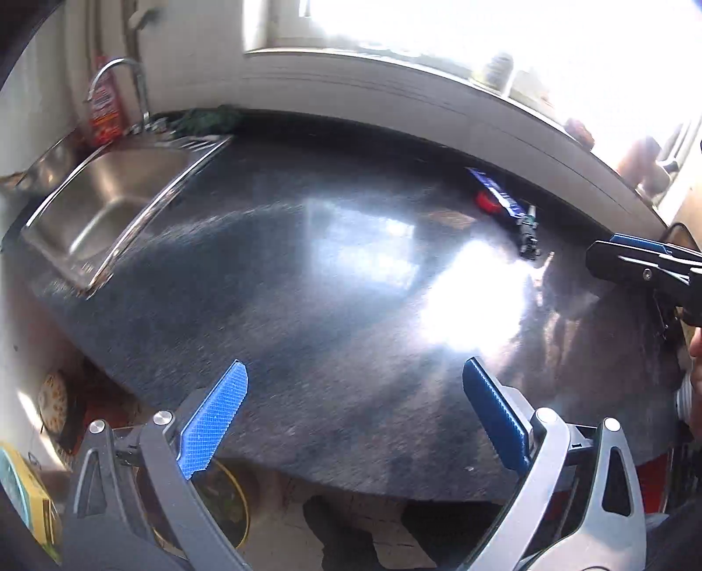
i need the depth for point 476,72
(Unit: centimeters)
About 34.1 cm.
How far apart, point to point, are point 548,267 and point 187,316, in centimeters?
About 50.4 cm.
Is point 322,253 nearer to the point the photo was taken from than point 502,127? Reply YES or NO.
YES.
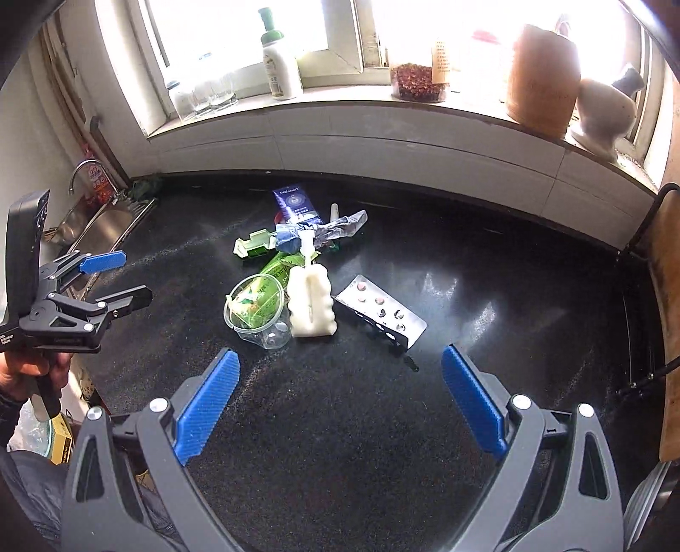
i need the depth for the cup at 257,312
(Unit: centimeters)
About 29.5 cm.
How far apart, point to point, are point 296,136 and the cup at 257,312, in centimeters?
About 28.9 cm.
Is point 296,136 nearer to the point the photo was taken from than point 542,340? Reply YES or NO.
NO.
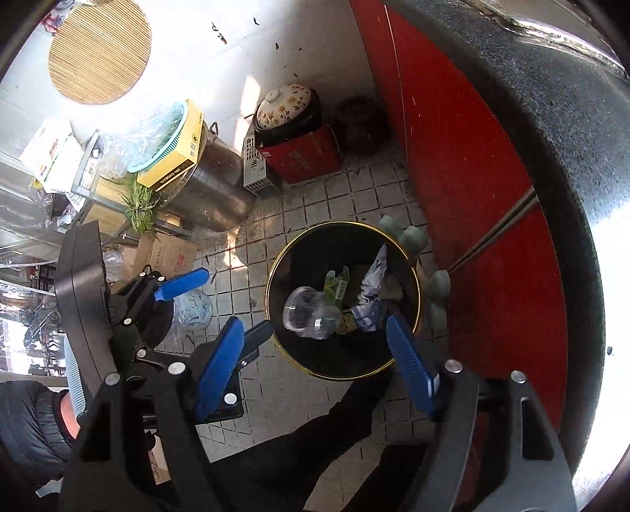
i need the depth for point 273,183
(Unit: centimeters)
About 96.4 cm.
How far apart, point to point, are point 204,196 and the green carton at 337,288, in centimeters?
About 64.9 cm.
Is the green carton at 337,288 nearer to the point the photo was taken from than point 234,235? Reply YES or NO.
YES.
